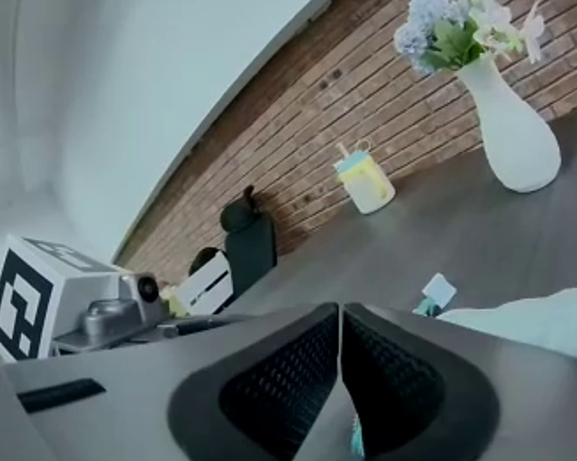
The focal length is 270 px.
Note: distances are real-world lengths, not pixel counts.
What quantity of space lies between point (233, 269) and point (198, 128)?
73.6 cm

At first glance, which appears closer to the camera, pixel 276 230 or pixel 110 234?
pixel 276 230

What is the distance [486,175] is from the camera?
41.0cm

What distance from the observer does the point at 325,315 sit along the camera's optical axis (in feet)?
0.341

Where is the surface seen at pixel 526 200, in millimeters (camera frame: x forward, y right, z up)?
(272, 318, 26)

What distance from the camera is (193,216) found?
6.033 ft

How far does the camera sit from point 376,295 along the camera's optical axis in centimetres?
37.4

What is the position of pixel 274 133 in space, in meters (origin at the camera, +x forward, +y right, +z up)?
(1.160, -0.074, 0.433)

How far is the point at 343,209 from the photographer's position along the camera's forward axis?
3.209ft

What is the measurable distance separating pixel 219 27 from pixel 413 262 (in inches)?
44.08

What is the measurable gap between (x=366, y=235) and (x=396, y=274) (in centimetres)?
22.9

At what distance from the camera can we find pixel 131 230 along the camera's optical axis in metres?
2.385

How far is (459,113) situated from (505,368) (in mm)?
935

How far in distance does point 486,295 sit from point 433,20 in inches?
11.87

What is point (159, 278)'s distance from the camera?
2781 mm

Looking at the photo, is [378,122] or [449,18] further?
[378,122]

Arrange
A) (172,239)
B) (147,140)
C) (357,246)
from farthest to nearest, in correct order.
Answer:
1. (172,239)
2. (147,140)
3. (357,246)

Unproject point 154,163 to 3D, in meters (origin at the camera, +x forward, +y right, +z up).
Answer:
(1.581, -0.839, 0.382)

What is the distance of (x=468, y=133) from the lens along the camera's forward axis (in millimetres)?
727

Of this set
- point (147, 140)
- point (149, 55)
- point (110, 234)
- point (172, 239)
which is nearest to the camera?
point (149, 55)

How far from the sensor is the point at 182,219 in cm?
194.0

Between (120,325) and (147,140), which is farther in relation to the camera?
(147,140)

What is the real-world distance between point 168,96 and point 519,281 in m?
1.528
